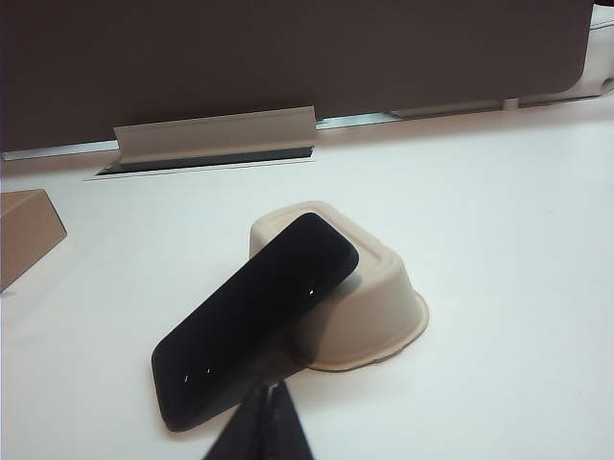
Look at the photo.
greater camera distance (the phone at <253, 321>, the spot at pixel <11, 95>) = the spot at pixel <11, 95>
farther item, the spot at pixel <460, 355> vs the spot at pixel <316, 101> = the spot at pixel <316, 101>
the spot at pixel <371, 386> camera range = 0.282 metres
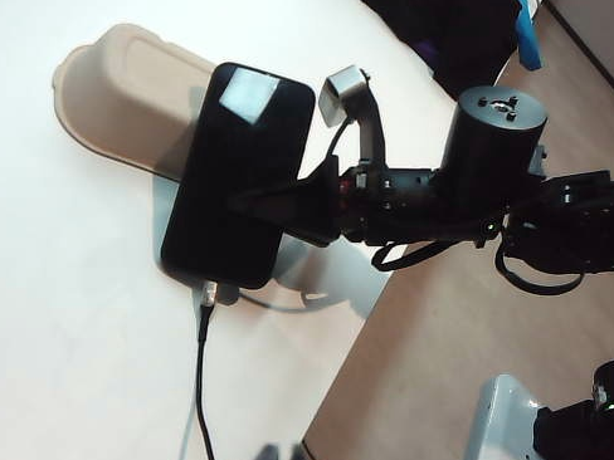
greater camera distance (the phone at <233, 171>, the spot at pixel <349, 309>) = the spot at pixel <349, 309>
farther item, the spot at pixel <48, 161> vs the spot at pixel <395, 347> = the spot at pixel <395, 347>
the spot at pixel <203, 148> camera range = 0.434 metres
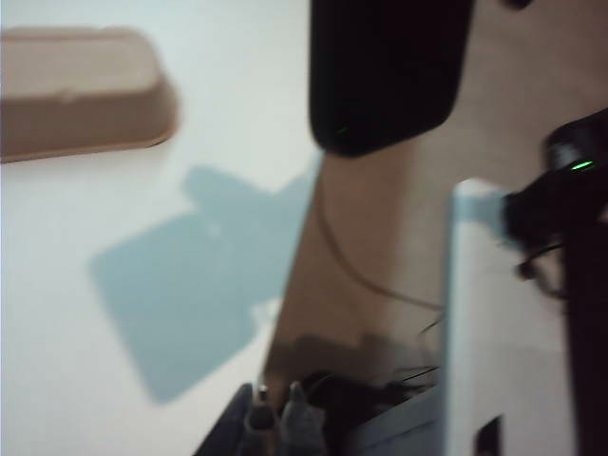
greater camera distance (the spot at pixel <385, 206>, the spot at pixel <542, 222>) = the spot at pixel <385, 206>
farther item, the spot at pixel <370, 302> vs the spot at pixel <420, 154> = the spot at pixel <420, 154>
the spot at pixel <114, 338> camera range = 0.315 metres
